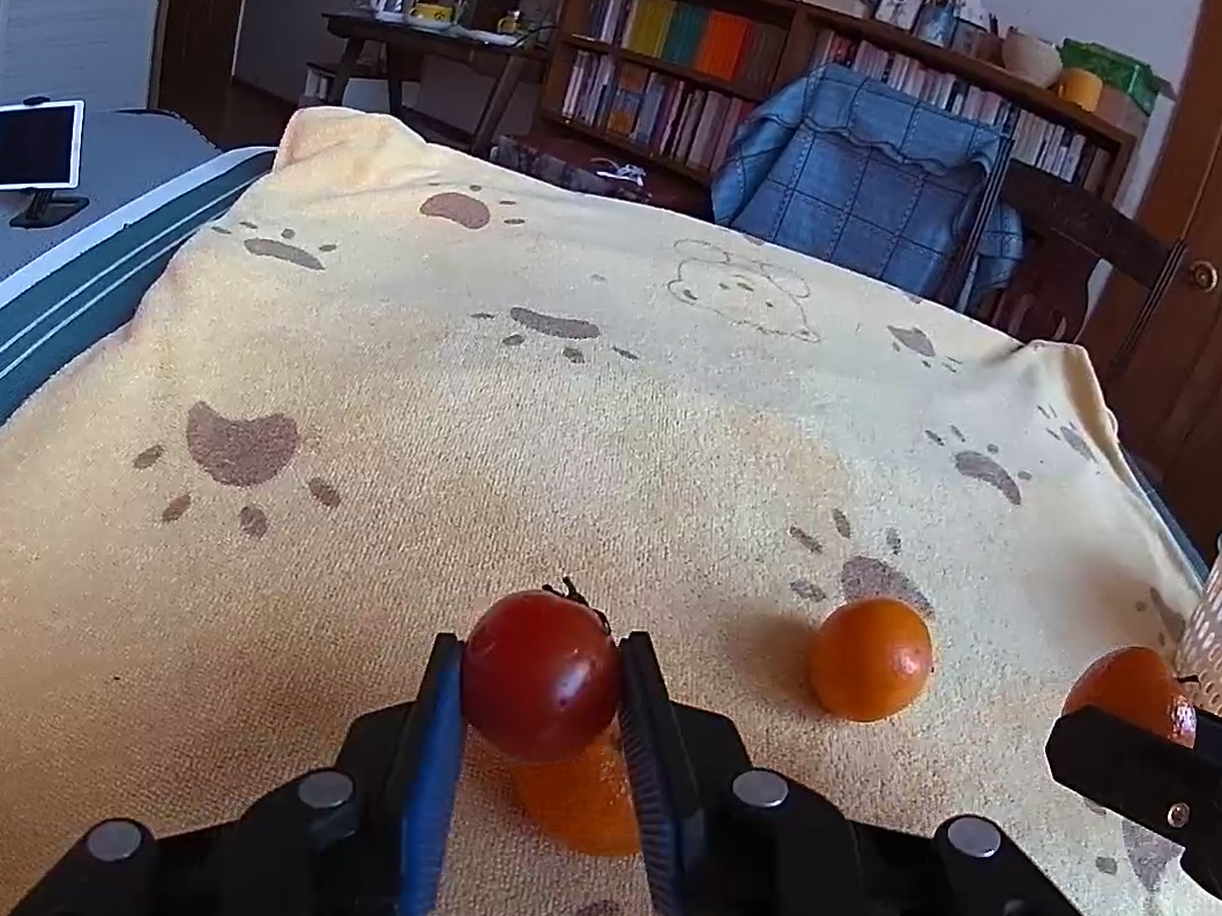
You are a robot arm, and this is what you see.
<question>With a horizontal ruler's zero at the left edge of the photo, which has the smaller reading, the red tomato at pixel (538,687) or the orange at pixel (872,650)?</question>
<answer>the red tomato</answer>
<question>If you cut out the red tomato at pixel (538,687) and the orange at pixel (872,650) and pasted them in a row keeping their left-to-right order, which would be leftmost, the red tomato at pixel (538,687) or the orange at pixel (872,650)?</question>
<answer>the red tomato</answer>
